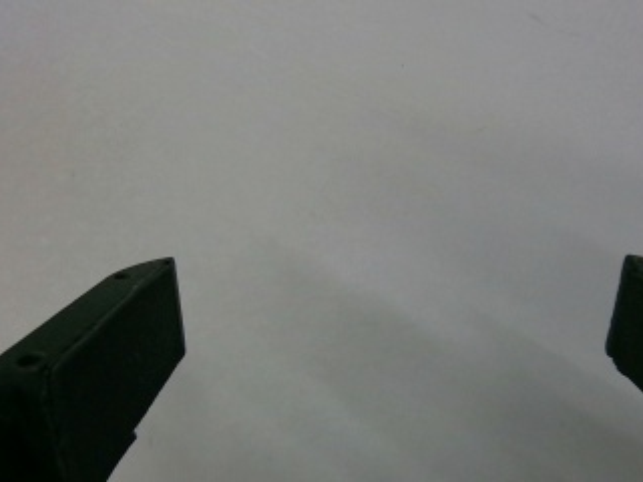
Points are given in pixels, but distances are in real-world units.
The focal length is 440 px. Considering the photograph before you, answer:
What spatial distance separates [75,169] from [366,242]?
0.12 metres

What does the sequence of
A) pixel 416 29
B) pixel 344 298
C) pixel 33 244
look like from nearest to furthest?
1. pixel 344 298
2. pixel 33 244
3. pixel 416 29

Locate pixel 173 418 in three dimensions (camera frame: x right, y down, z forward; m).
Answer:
(-0.040, 0.049, 0.123)

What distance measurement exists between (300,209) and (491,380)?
0.08 meters

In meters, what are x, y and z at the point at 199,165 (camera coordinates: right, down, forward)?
(-0.046, -0.029, 0.170)

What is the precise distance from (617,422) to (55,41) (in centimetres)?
27.9

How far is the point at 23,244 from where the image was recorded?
0.16 metres

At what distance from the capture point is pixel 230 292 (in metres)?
0.14

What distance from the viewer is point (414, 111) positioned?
17.1 centimetres

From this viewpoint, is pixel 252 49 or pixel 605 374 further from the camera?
pixel 252 49

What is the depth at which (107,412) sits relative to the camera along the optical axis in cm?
7.0

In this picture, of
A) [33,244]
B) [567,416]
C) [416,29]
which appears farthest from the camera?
[416,29]

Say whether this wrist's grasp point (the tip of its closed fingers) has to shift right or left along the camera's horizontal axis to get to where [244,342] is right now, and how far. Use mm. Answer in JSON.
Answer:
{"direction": "left", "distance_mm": 40}

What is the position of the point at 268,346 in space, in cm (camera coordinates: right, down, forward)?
(-1.5, 3.1, 13.0)

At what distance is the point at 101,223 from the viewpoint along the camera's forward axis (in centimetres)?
16.2

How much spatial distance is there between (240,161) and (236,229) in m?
0.03

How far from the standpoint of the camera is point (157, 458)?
11.9 centimetres

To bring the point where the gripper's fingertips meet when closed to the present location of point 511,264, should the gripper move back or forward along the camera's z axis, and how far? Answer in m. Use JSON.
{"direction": "forward", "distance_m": 0.021}

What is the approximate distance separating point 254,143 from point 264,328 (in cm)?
7.6

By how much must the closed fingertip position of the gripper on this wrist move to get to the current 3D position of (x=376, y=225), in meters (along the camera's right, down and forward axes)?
(0.001, -0.012, 0.035)

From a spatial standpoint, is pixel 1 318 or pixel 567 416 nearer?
pixel 567 416

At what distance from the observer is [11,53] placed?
0.22 m

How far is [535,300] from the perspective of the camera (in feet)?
0.41

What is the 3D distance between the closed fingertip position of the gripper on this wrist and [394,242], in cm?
3.2

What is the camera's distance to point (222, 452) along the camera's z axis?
11.7 centimetres
